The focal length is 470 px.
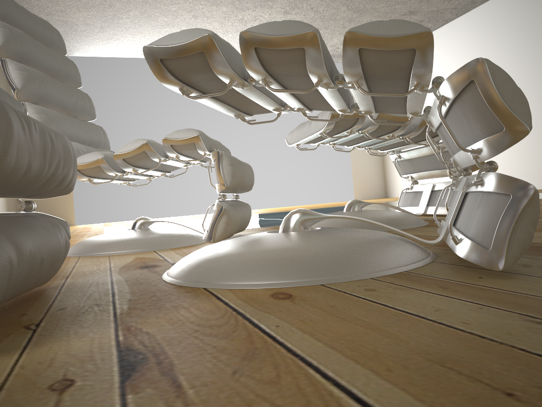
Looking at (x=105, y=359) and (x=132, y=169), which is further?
(x=132, y=169)

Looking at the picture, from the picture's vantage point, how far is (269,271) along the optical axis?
0.74 metres

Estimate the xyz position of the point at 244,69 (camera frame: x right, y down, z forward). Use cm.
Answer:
(-5, -22, 87)

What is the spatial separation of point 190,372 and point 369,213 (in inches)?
53.2

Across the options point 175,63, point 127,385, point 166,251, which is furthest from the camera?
point 166,251

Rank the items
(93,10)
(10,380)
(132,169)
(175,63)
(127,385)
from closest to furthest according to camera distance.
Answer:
(127,385)
(10,380)
(175,63)
(132,169)
(93,10)

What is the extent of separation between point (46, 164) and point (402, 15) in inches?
251

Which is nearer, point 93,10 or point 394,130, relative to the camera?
point 394,130

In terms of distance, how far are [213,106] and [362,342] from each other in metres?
0.72

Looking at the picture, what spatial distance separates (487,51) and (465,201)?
6.07m

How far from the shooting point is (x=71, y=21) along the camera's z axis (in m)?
5.59

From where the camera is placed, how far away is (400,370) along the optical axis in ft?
1.13

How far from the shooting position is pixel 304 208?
596cm

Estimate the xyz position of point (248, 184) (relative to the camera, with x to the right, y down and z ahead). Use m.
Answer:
(-0.09, -0.02, 1.81)

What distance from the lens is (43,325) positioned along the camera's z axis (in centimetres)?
58

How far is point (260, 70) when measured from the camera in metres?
0.77

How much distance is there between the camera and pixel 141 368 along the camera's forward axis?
1.30 ft

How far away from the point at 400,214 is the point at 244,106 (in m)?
0.82

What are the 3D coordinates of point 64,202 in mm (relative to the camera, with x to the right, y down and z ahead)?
(-2939, 189, 6672)

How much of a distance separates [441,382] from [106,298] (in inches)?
22.1

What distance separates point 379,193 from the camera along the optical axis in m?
8.43

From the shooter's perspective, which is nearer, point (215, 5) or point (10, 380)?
point (10, 380)

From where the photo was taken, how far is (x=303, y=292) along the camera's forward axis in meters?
0.66
